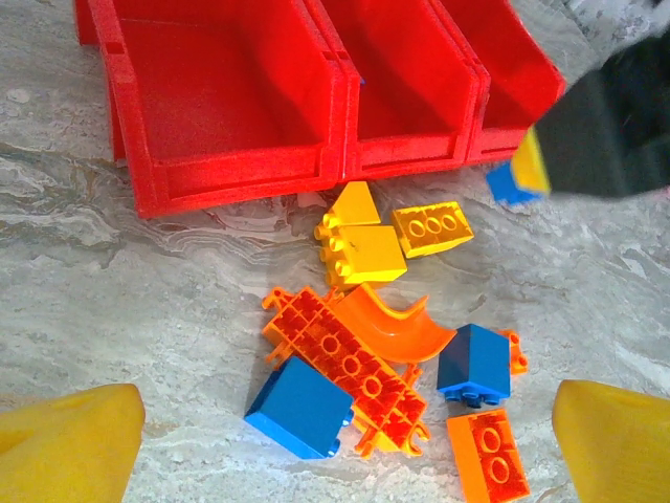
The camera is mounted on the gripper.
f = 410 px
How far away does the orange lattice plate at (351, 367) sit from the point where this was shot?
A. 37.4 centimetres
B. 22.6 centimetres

B.

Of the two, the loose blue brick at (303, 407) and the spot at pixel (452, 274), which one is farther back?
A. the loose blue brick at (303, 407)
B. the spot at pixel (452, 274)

B.

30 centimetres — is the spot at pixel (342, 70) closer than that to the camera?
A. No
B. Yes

B.

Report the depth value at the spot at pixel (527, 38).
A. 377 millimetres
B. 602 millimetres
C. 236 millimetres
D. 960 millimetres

A.

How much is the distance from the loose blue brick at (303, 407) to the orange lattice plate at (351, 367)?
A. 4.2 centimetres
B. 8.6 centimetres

A.

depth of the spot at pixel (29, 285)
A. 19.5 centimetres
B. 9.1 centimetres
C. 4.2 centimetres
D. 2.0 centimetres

A.

